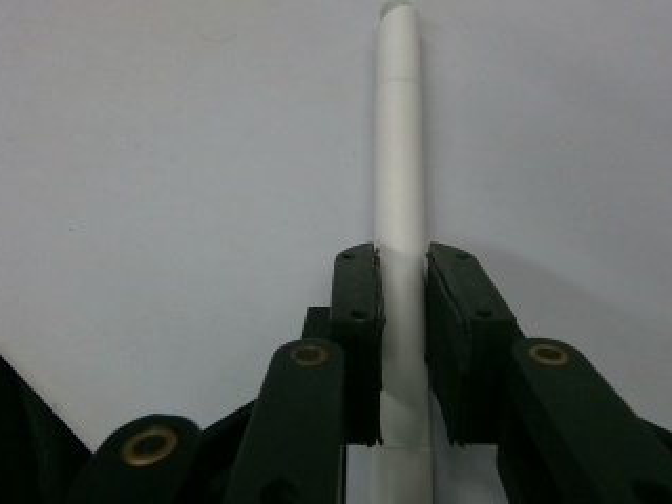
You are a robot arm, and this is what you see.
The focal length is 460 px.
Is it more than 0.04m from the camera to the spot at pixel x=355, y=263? yes
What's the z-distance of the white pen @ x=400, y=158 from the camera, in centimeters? Depth: 9.7cm.
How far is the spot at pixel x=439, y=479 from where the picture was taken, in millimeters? Maybe 85mm.
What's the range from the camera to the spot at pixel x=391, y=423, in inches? Somewhere near 3.3in.
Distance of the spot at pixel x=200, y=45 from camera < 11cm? no
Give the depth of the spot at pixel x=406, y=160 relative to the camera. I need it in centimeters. 9.7cm, roughly.
